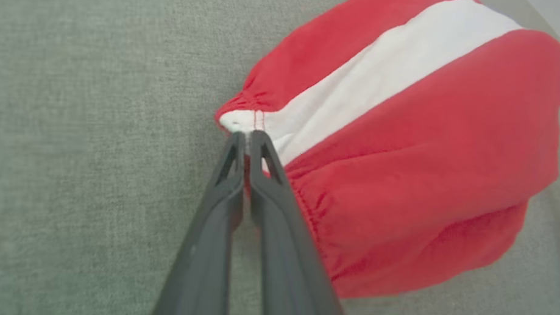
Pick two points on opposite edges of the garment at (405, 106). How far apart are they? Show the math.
Actual span ~ 16.6 cm
Opposite edges: (336, 6), (506, 250)
Span in pixels = sqrt((506 - 336)**2 + (250 - 6)**2) = 297 px
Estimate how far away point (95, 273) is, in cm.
10.7
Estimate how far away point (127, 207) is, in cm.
11.9
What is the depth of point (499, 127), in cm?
14.3
